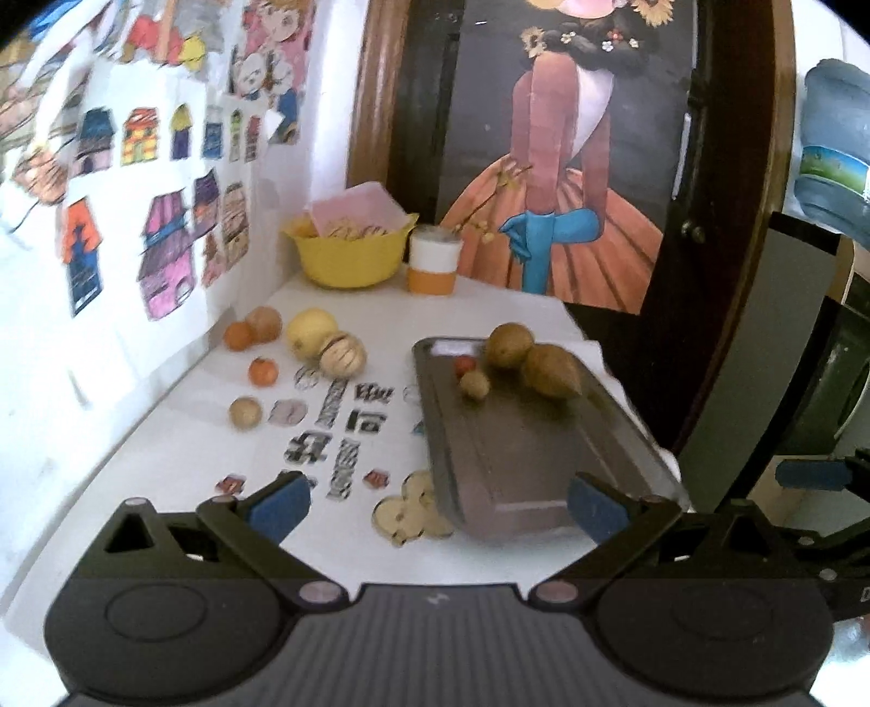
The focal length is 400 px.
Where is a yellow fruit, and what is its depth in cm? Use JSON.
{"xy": [309, 327], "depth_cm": 40.1}
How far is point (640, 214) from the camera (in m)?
0.883
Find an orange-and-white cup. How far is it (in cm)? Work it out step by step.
Position in the image: (433, 261)
Opposite edges: (409, 258), (458, 262)
Apparent size = √((458 - 409)² + (262 - 258)²) = 49 px
Physical size ≈ 7.7 cm
Depth = focal length × physical size / apparent size = 400 × 7.7 / 49 = 62.9 cm
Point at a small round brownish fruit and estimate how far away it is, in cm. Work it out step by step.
Position in the image: (505, 349)
Opposite edges: (495, 367), (520, 324)
Apparent size = √((520 - 495)² + (367 - 324)²) = 50 px
Physical size ≈ 5.7 cm
Depth = focal length × physical size / apparent size = 400 × 5.7 / 50 = 45.6 cm
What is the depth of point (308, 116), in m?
0.570
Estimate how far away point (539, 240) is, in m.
0.935
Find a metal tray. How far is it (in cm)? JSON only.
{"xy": [505, 455], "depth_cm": 33.3}
